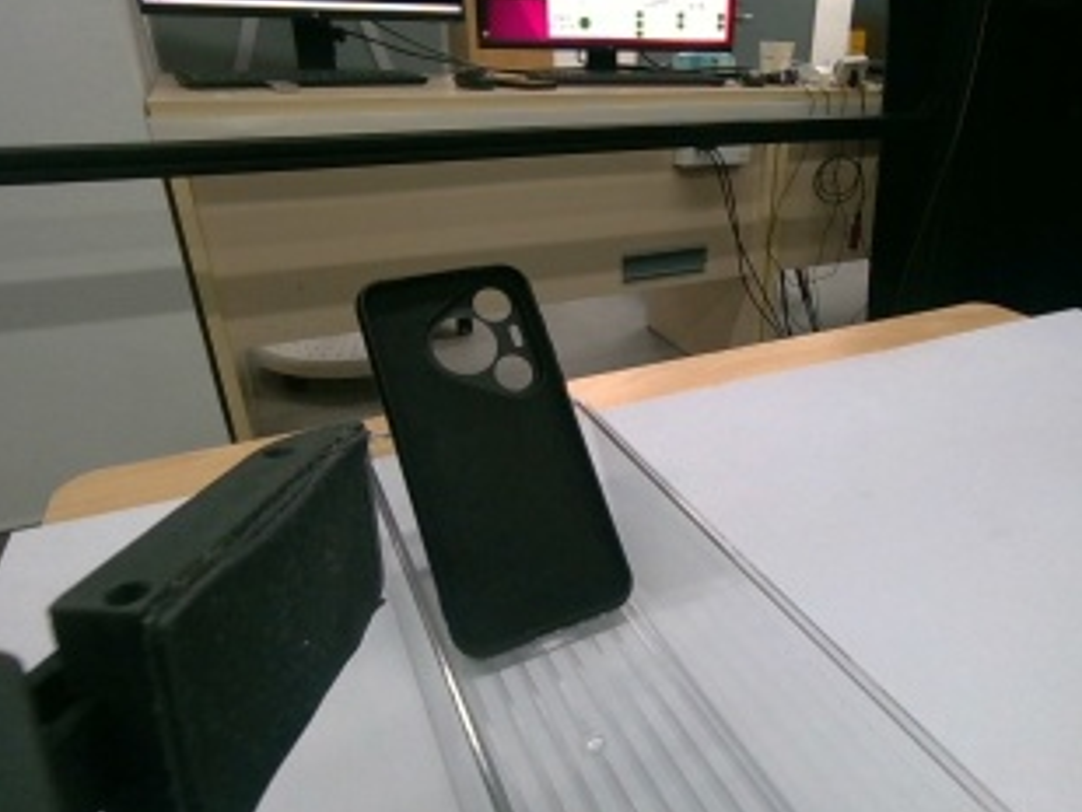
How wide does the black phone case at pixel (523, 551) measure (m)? Around 0.077 meters, I'd say.
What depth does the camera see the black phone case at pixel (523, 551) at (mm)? 318 millimeters from the camera.
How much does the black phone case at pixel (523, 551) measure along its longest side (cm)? Approximately 16.3 centimeters.
